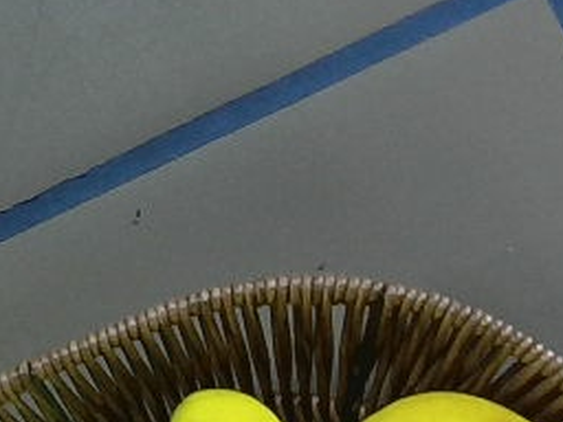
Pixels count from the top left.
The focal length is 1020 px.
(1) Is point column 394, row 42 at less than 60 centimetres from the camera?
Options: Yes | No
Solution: Yes
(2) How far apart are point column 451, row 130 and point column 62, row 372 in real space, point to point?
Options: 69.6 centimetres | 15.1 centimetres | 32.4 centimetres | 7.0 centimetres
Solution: 15.1 centimetres
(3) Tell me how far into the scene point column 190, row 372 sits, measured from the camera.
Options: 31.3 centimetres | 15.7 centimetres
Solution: 31.3 centimetres
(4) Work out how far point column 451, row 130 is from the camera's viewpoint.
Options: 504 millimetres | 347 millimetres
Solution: 347 millimetres
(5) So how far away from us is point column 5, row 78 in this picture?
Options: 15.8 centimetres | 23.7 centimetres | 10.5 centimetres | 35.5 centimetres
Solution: 35.5 centimetres
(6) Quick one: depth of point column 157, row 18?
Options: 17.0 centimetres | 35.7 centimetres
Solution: 35.7 centimetres
